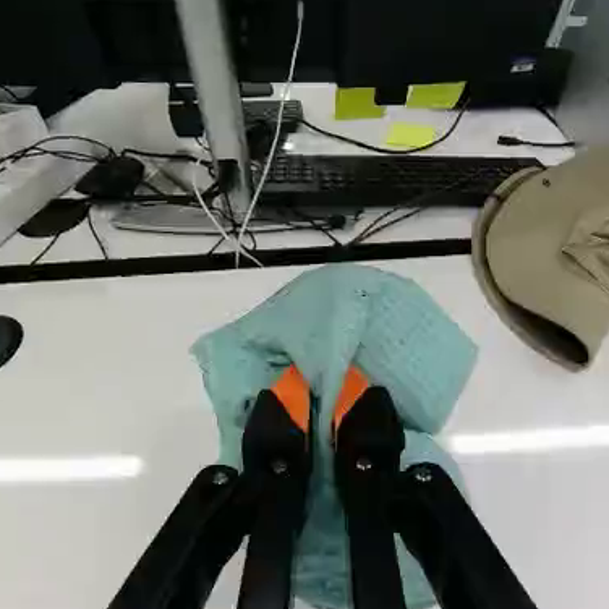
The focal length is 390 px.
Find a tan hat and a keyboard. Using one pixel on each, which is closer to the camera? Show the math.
Tan hat: pixel (567, 256), depth ≈ 43.7 cm
Keyboard: pixel (319, 182), depth ≈ 52.6 cm
Depths: 43.7 < 52.6
Closer to the camera: tan hat
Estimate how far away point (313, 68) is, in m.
0.469
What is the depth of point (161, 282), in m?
0.449
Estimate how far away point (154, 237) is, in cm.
50.0
